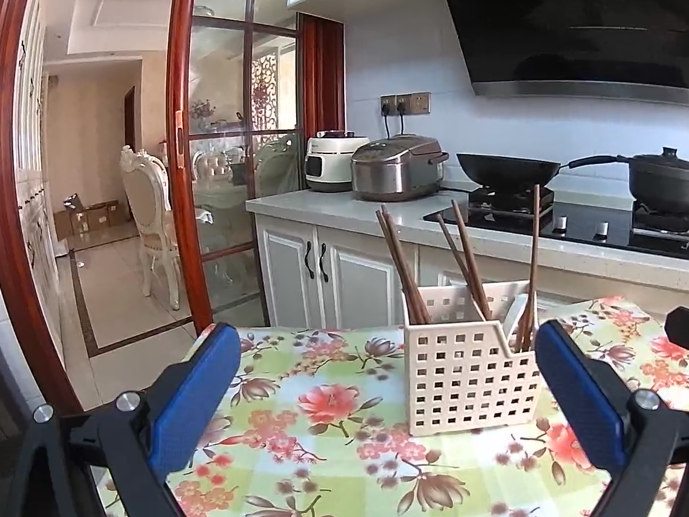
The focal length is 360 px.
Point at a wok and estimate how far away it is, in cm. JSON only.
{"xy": [508, 172], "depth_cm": 88.9}
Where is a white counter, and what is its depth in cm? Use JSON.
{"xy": [343, 209], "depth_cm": 109.9}
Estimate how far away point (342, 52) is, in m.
1.65
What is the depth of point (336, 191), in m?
1.43
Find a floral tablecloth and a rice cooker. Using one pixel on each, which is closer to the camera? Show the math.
Floral tablecloth: at (332, 470), depth: about 29.1 cm
Rice cooker: at (398, 169), depth: about 117.1 cm
Depths: 29.1 < 117.1
Closer: floral tablecloth
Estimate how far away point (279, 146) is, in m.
1.64
